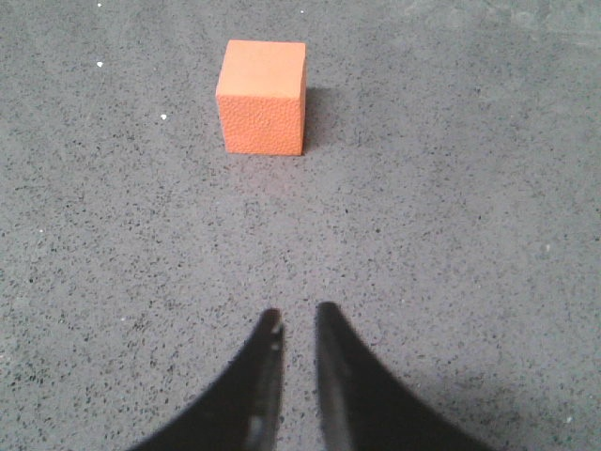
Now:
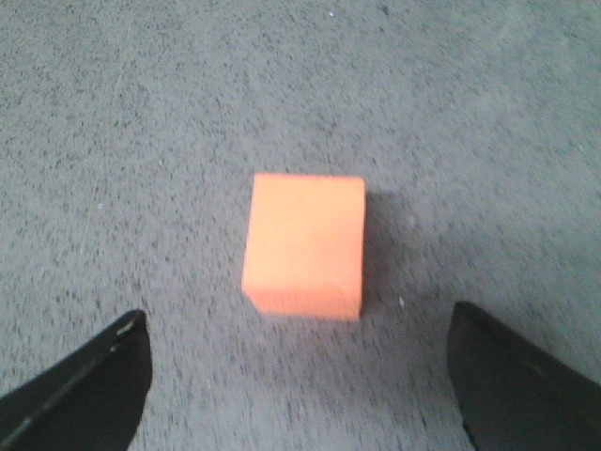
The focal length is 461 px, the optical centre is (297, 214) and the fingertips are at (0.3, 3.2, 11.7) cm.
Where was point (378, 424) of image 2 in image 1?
[313, 212]
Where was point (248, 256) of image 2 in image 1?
[220, 80]
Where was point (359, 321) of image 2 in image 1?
[301, 157]
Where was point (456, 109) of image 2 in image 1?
[378, 44]
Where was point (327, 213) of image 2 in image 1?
[278, 59]
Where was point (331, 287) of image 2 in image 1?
[279, 94]
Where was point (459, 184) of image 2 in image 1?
[378, 84]
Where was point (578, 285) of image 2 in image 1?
[460, 138]
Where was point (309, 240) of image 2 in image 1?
[264, 71]
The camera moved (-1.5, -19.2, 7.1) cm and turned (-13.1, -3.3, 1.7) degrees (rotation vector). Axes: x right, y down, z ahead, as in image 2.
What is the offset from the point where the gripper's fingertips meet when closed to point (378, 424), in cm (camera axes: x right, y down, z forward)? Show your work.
Match in image 1: (313, 212)
Lens distortion: small
Without the rotation = (313, 212) rotated by (13.1, 3.3, -1.7) degrees = (339, 103)
Disparity in y = 103 - 424 = -321 px
Pixels from centre = 103 - 214 = -111 px
Depth = (focal length · move down - pixels from centre · move ahead) / disparity = (461 · (-19.2) - (-111) · 7.1) / (-321) = (-8851.2 - (-788.1)) / (-321) = -8063.1 / (-321) = 25.1 cm
Right of the camera = (x - centre x) · depth / focal length = (378 - 297) · 25.1 / 461 = 4.4 cm
Down from the camera = (y - centre y) · depth / focal length = (424 - 214) · 25.1 / 461 = 11.4 cm
From the fingertips = (right, down, depth) - fingertips = (4.4, 11.4, 25.1) - (0.3, 3.2, 11.7) = (4.1, 8.2, 13.4) cm
Is that point where the fingertips would close? no
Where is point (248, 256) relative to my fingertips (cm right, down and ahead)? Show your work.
Match in image 1: (220, 80)
Lens distortion: small
Without the rotation = (220, 80) rotated by (13.1, 3.3, -1.7) degrees = (235, -41)
Disparity in y = -41 - 256 = -297 px
Pixels from centre = -41 - 214 = -255 px
Depth = (focal length · move down - pixels from centre · move ahead) / disparity = (461 · (-19.2) - (-255) · 7.1) / (-297) = (-8851.2 - (-1810.5)) / (-297) = -7040.7 / (-297) = 23.7 cm
Right of the camera = (x - centre x) · depth / focal length = (248 - 297) · 23.7 / 461 = -2.5 cm
Down from the camera = (y - centre y) · depth / focal length = (256 - 214) · 23.7 / 461 = 2.2 cm
From the fingertips = (right, down, depth) - fingertips = (-2.5, 2.2, 23.7) - (0.3, 3.2, 11.7) = (-2.8, -1.0, 12.0) cm
Is that point where the fingertips would close? no
